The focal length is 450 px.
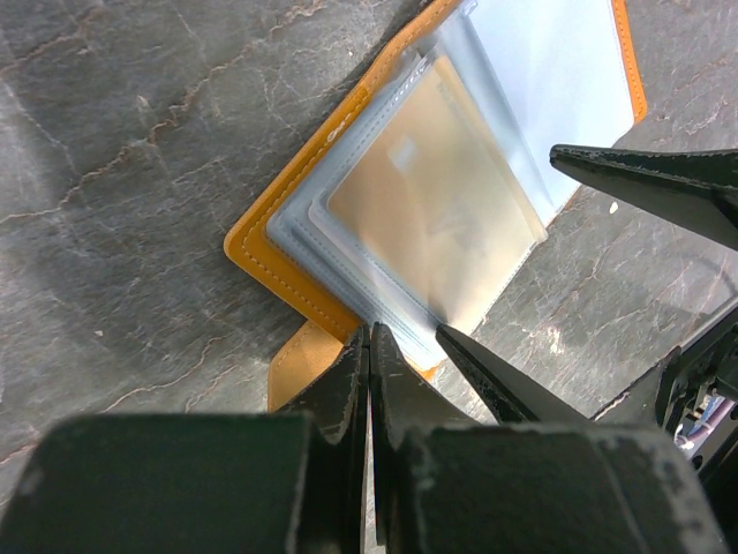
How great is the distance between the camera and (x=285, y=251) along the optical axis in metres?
0.125

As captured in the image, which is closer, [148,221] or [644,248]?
[148,221]

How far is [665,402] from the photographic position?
36.2 cm

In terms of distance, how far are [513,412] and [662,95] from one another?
0.638 feet

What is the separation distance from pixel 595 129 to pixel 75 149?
18.2 centimetres

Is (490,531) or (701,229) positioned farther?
(701,229)

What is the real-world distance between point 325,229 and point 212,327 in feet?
0.136

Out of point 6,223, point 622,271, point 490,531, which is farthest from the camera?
point 622,271

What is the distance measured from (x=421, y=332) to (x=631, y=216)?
157 mm

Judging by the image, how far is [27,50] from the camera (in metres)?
0.085

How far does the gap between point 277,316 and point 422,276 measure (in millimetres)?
50

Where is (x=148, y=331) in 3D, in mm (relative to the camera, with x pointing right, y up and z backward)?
(-58, -14, -115)

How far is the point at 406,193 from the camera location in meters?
0.139

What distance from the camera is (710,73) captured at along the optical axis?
9.66 inches

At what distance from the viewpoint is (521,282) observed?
0.204 m

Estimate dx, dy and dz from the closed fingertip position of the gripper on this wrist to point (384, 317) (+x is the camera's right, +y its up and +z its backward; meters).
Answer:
(0.005, 0.006, -0.002)

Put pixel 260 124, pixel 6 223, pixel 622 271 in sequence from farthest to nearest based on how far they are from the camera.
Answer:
pixel 622 271 > pixel 260 124 > pixel 6 223

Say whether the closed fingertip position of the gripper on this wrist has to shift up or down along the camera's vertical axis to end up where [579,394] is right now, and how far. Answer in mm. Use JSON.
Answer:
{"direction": "down", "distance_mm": 52}

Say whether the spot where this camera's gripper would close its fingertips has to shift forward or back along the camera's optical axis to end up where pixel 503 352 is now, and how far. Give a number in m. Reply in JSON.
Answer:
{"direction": "forward", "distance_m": 0.065}

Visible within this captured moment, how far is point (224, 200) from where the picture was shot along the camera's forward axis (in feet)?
0.379

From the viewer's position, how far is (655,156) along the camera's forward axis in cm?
11.8

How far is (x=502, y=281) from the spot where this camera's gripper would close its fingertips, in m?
0.062

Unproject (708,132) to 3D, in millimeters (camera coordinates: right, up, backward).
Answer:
(199, 88, -268)

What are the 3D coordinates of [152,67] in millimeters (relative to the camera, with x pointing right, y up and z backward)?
(-49, 46, -97)

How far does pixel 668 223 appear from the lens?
0.902 feet

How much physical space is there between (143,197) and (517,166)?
12.4 centimetres

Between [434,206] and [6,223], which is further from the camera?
[434,206]
